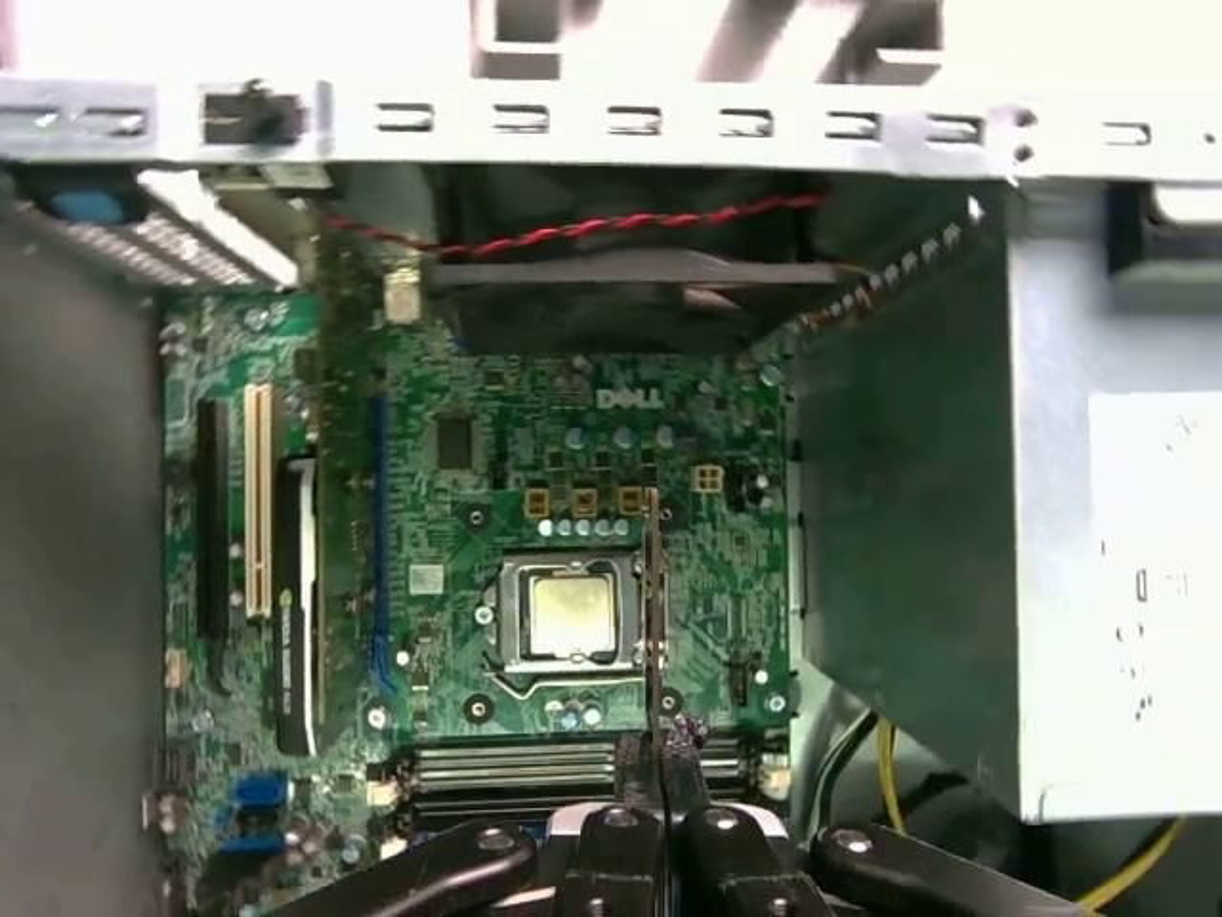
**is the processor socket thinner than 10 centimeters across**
Yes.

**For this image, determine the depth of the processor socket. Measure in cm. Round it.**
30 centimeters.

